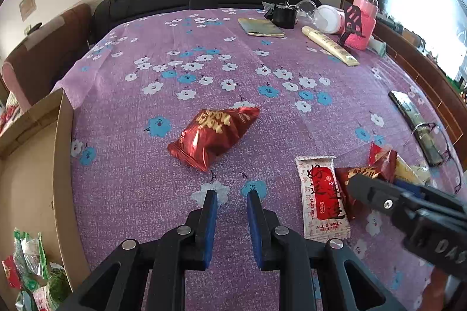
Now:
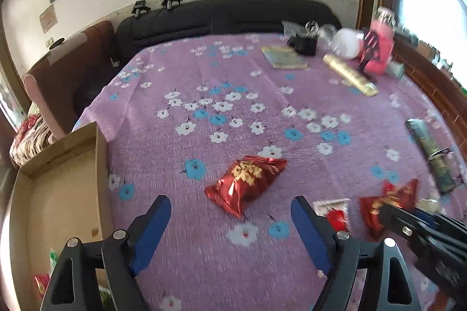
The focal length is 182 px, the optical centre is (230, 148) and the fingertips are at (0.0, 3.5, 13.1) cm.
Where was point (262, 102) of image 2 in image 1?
[234, 62]
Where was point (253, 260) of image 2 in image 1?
[224, 226]
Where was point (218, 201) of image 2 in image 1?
[182, 156]
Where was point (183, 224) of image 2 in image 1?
[143, 186]
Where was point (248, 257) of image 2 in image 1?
[218, 223]
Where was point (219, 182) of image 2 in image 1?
[182, 134]
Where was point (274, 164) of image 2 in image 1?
[246, 113]
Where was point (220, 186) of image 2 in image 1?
[183, 138]
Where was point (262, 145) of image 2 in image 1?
[233, 100]
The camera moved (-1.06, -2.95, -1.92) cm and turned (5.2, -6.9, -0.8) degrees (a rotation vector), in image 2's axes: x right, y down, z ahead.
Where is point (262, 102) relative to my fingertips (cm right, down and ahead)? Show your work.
Match in image 1: (234, 62)
Lens distortion: too large to triangulate
Depth: about 25.8 cm
Right of the camera: about 4.6 cm
Down from the camera: about -6.8 cm
From the fingertips = (right, down, depth) - fingertips = (4.6, -6.8, 25.8) - (0.0, 3.5, 13.1) = (4.6, -10.3, 12.7) cm
Between the fingers? no
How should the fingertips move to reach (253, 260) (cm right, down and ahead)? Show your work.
Match in image 1: (224, 226)
Lens distortion: too large to triangulate
Depth: about 13.1 cm
Right of the camera: about 1.9 cm
Down from the camera: about 9.4 cm
From the fingertips = (right, down, depth) - fingertips = (1.9, 9.4, 13.1) - (0.0, 3.5, 13.1) = (1.9, 5.9, 0.0) cm
Between the fingers? no
